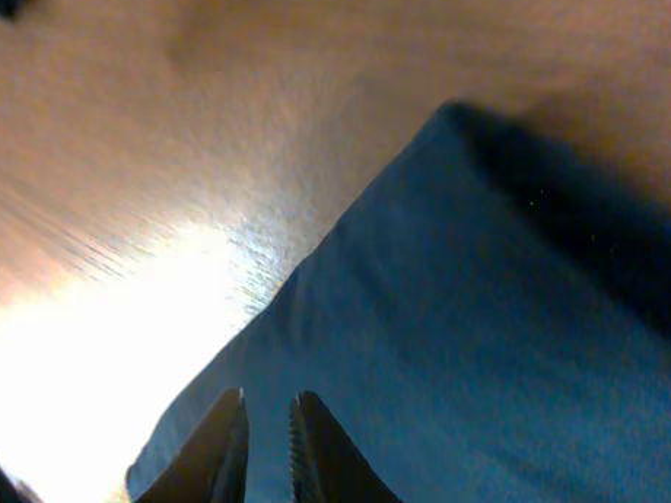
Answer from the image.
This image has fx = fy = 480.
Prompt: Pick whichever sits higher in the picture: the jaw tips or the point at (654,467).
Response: The jaw tips

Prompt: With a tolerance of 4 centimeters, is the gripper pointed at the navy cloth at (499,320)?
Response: No

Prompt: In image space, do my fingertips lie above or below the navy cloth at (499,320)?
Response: Below

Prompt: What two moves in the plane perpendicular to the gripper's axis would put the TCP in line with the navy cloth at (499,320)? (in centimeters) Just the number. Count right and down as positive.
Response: (8.2, 2.4)

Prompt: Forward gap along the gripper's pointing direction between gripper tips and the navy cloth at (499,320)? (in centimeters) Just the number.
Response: 6.8

